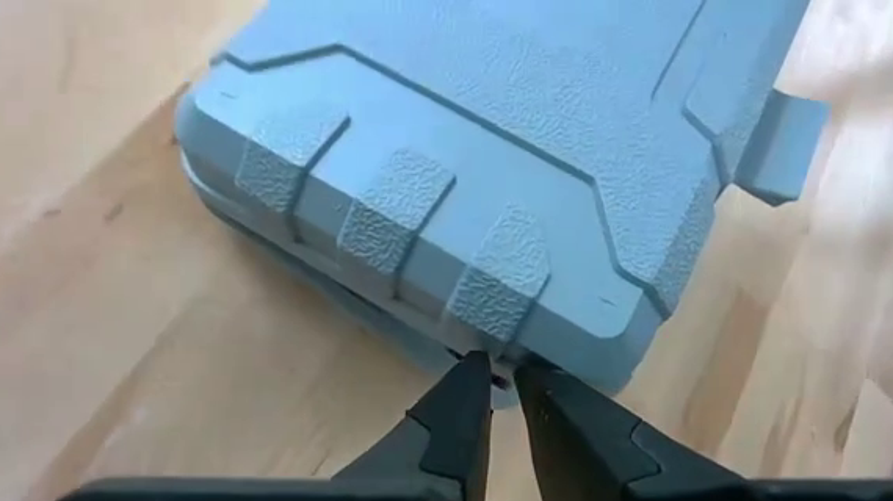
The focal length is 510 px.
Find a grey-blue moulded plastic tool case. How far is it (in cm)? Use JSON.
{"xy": [481, 151], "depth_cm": 11.5}
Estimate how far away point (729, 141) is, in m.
0.129
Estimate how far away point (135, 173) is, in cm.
15.2
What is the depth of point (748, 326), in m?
0.268
